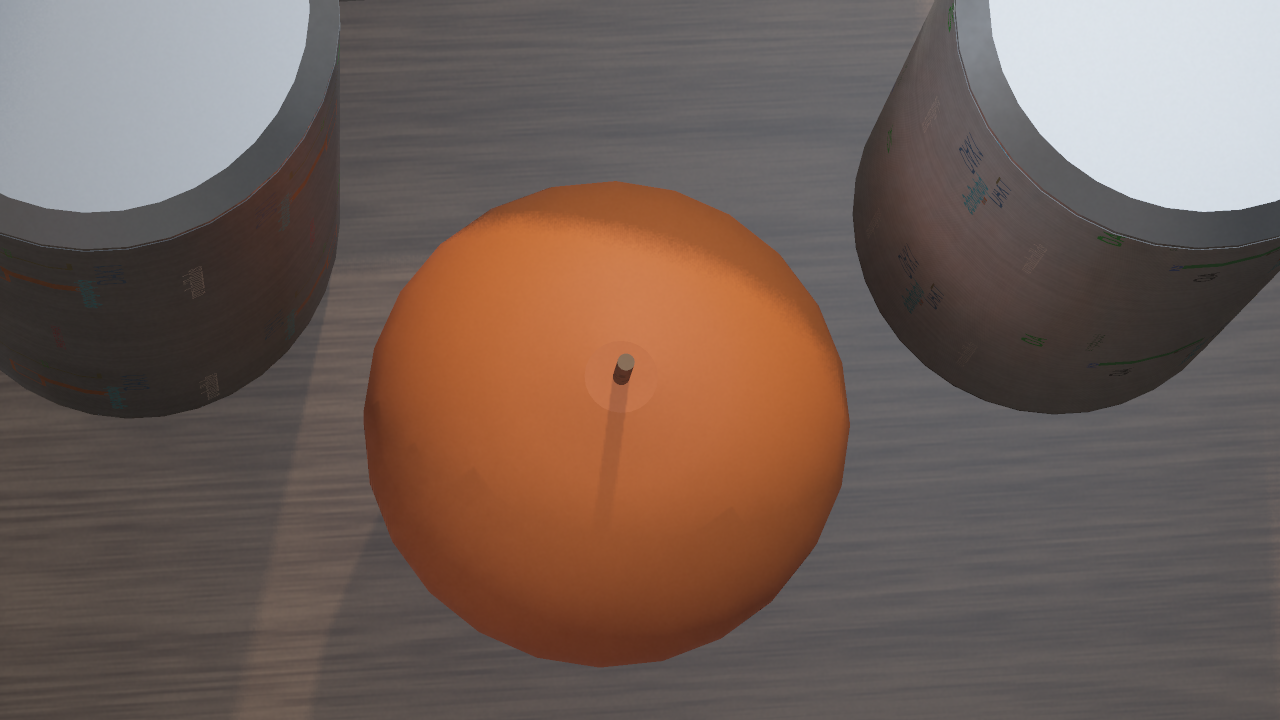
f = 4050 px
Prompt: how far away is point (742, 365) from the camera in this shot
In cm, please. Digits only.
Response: 59.7

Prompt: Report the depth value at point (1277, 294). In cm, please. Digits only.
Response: 67.4

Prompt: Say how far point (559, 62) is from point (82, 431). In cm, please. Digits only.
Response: 10.0

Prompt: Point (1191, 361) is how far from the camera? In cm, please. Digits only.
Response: 67.0

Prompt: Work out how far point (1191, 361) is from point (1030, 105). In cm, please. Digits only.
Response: 13.1

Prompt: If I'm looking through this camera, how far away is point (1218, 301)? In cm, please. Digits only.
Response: 59.1

